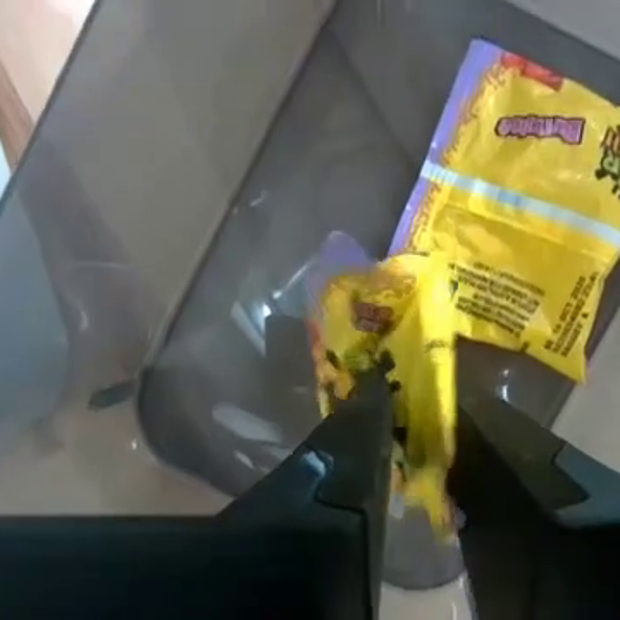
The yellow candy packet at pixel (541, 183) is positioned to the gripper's right.
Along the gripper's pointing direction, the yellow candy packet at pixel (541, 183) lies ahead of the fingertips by 6 cm.
